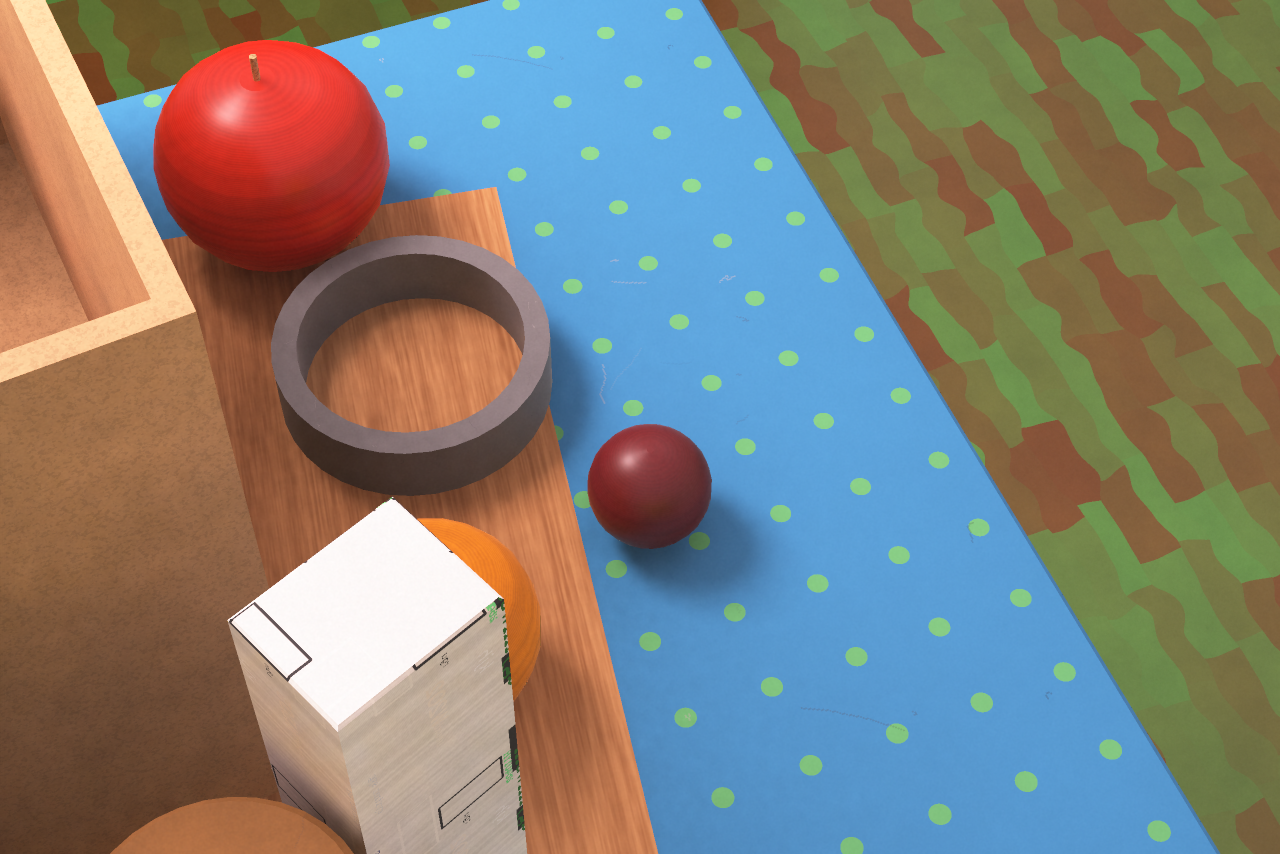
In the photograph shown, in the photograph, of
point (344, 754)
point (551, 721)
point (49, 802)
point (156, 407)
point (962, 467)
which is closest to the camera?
point (344, 754)

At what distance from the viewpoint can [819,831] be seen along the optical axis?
0.621 metres

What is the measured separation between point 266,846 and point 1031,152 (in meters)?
1.330

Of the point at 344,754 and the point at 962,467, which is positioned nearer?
the point at 344,754

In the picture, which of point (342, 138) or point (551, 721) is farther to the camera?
point (342, 138)

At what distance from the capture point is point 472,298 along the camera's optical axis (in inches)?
28.86

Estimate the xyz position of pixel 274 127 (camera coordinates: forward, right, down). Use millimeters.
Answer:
(691, -121, -99)

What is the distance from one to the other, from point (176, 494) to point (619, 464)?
18.7cm

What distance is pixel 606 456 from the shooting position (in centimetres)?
65.8

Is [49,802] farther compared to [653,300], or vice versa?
[653,300]

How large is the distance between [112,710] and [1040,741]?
0.276 metres

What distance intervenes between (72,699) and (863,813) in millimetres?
233

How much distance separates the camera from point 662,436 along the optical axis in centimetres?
65.8

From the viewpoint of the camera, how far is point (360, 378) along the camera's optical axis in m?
0.719

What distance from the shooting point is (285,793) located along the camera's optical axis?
0.493m

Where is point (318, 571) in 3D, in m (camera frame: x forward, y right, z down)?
(0.440, -0.067, 0.030)

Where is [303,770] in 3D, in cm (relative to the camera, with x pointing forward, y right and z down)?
(46.3, -7.4, 7.6)

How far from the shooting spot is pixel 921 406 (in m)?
0.713

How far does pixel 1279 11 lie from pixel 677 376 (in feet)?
4.043

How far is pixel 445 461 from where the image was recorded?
67.8 cm

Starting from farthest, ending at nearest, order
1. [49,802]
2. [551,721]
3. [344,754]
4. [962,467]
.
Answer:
[962,467] > [551,721] > [49,802] > [344,754]

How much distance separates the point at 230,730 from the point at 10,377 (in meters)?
0.176

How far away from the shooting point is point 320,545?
0.679 metres
